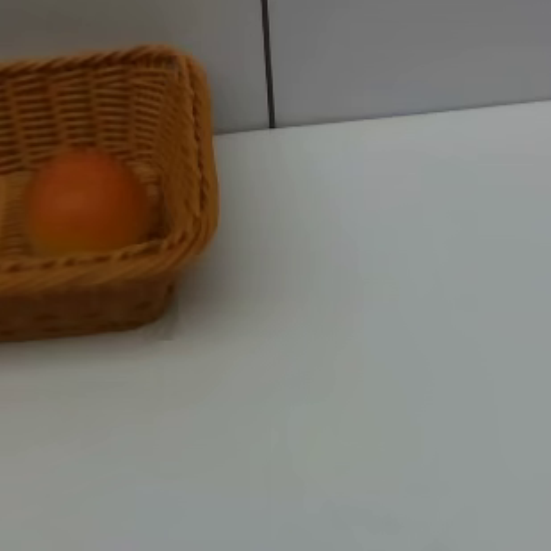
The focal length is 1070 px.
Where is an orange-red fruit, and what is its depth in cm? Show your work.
Position in the image: (90, 205)
Opposite edges: (26, 205), (147, 195)
Apparent size = √((147 − 26)² + (205 − 195)²) = 121 px
Actual size ≈ 6.3 cm
Depth = focal length × actual size ÷ apparent size = 1070 × 6.3 ÷ 121 = 55.7 cm
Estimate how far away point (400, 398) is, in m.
0.51
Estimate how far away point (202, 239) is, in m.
0.50
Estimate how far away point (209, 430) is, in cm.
50.4
